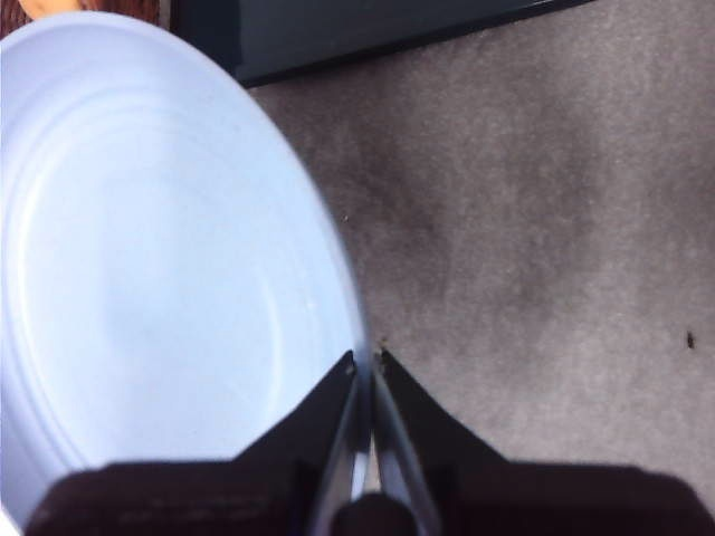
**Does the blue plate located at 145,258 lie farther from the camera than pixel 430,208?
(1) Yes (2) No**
(2) No

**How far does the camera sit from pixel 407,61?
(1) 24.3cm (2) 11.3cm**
(1) 24.3cm

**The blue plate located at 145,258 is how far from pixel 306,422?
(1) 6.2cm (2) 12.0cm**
(2) 12.0cm

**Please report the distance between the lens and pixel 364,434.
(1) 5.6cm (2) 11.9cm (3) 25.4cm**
(2) 11.9cm

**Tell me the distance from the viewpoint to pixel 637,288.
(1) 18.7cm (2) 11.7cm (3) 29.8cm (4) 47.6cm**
(1) 18.7cm

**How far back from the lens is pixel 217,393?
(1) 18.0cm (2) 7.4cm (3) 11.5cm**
(1) 18.0cm

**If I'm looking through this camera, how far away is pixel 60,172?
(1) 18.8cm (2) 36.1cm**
(1) 18.8cm

